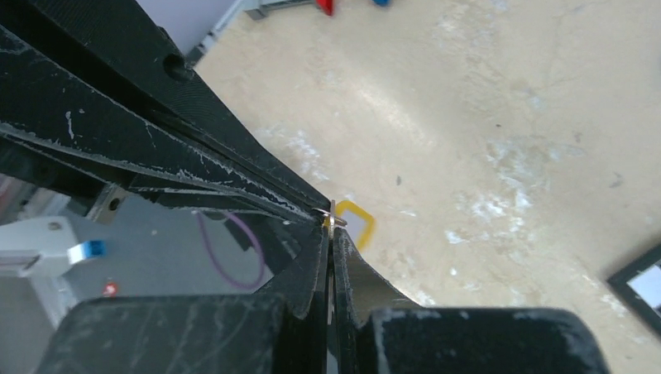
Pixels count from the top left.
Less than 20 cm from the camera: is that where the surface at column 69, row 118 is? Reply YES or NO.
YES
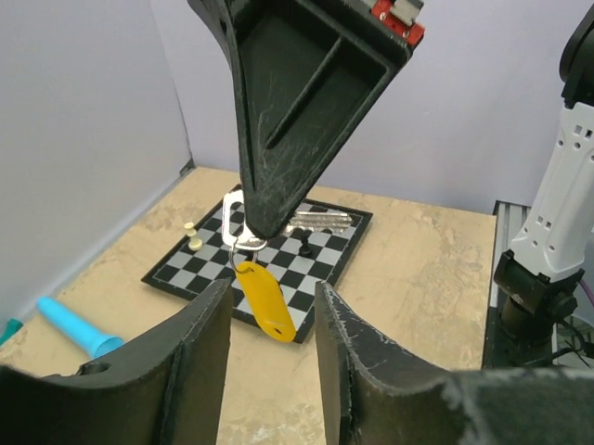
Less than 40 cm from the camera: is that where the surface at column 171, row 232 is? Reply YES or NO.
NO
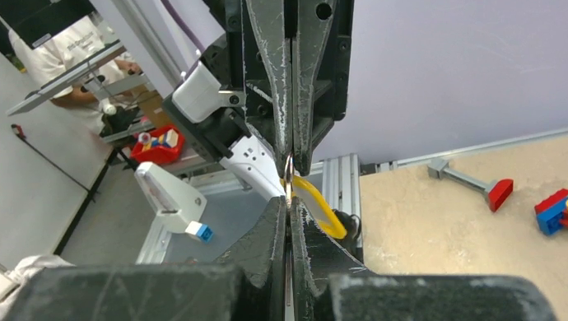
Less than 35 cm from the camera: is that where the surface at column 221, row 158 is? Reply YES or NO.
NO
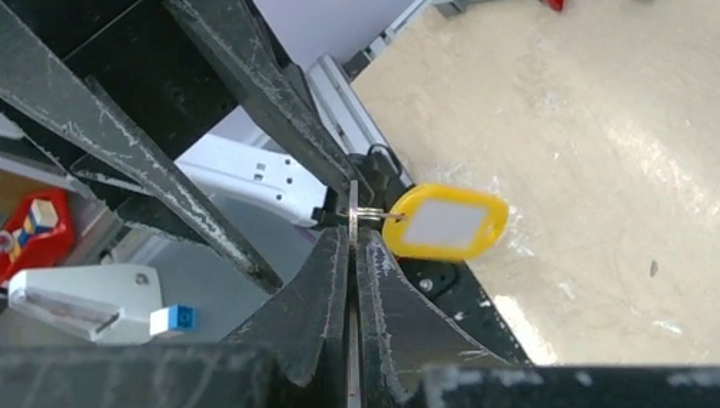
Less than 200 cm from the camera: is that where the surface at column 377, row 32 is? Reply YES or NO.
YES
